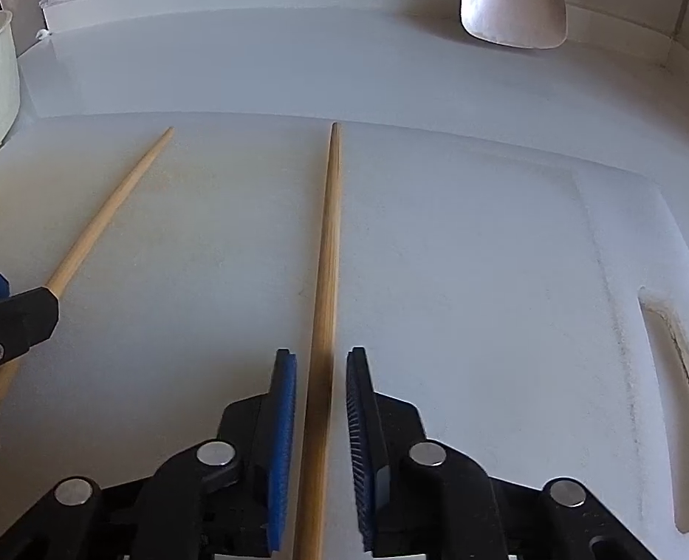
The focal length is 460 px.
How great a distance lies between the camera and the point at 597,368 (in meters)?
0.135

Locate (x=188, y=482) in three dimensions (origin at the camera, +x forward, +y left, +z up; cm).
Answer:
(6.8, 2.6, -3.4)

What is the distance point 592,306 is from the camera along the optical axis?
15.2 centimetres

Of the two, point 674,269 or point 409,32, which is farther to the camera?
point 409,32

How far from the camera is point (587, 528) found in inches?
2.24

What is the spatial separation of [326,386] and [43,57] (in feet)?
1.511

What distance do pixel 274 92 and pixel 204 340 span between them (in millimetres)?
183

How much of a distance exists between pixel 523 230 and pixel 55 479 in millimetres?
190

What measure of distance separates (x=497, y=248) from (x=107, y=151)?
195 millimetres

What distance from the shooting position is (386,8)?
1.269 feet

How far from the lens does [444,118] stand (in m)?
0.246

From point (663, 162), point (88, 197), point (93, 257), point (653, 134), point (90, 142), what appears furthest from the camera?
point (653, 134)

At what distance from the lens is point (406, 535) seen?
66mm

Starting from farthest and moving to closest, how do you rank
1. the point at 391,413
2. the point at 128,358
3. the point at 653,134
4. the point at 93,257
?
the point at 653,134, the point at 93,257, the point at 128,358, the point at 391,413

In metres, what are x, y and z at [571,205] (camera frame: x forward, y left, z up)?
(0.188, -0.104, 0.033)

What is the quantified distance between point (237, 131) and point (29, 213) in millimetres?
113

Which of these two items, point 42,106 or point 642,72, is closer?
point 42,106

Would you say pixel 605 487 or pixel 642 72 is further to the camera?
pixel 642 72

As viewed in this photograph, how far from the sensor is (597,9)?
358mm

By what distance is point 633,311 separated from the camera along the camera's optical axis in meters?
0.150

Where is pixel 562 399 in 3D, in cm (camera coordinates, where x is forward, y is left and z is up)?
(12.8, -6.9, -3.8)

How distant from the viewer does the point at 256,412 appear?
92 mm

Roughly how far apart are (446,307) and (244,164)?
0.366 feet
